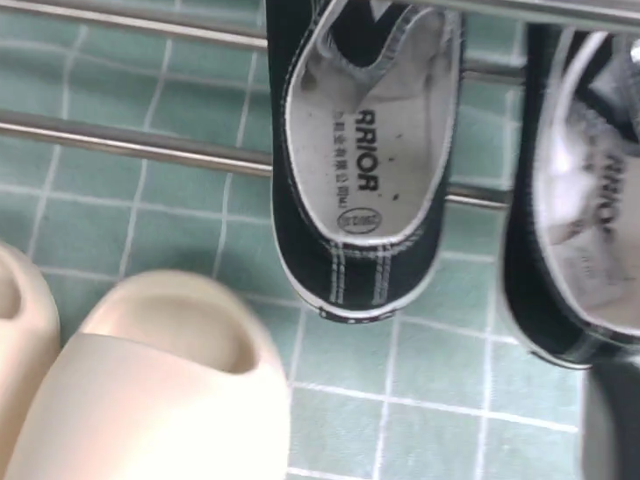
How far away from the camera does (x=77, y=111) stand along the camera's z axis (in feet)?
1.52

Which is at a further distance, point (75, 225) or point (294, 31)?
point (75, 225)

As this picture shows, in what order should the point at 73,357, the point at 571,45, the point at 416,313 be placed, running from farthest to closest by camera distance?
the point at 416,313, the point at 73,357, the point at 571,45

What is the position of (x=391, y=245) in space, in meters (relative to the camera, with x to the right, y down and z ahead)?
(0.026, 0.002, 0.290)

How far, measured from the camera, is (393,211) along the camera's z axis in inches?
11.71

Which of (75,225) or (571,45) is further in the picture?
(75,225)

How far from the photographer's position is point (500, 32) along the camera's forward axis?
45.5cm

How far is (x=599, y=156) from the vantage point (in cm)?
29.9

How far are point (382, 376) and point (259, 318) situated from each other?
0.226 ft

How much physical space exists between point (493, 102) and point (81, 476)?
0.28m

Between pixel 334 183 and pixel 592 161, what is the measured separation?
9.9cm

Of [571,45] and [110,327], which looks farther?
[110,327]

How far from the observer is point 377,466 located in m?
0.39

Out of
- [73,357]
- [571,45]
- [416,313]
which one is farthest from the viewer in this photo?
[416,313]

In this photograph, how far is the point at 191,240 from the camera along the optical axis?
433mm

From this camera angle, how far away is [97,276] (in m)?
0.43

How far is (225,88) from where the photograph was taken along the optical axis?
461mm

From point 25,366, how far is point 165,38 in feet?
0.69

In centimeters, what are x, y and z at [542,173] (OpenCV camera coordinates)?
(8.5, -2.5, 29.8)

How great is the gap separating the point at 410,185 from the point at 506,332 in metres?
0.14

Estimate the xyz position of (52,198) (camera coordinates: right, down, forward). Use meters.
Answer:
(-0.146, -0.023, 0.446)

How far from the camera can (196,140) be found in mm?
445

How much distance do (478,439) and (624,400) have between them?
0.31 metres
